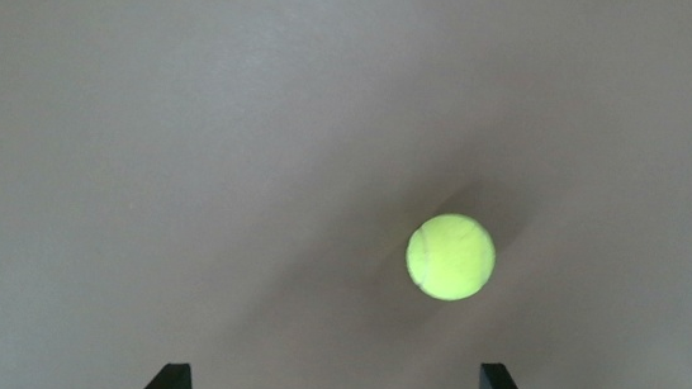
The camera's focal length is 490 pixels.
[INFO] width of the tennis ball: 66 mm
[INFO] the tennis ball observed depth: 360 mm
